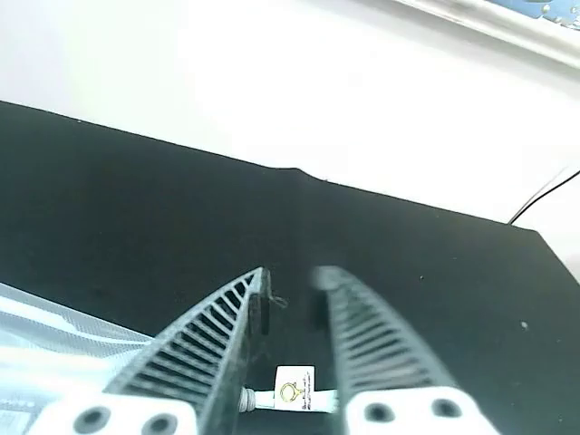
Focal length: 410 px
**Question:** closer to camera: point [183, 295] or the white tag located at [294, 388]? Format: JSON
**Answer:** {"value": "white tag located at [294, 388]"}

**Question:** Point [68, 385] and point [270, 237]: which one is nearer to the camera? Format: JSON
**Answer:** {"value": "point [68, 385]"}

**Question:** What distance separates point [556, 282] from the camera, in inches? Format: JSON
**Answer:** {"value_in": 21}

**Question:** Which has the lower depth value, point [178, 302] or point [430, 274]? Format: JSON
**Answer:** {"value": "point [178, 302]"}

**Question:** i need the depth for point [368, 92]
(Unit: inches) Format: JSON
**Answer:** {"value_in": 21}

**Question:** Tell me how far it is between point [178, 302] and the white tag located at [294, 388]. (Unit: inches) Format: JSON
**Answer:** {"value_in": 5}

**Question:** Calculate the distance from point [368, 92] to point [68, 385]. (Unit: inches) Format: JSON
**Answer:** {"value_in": 18}

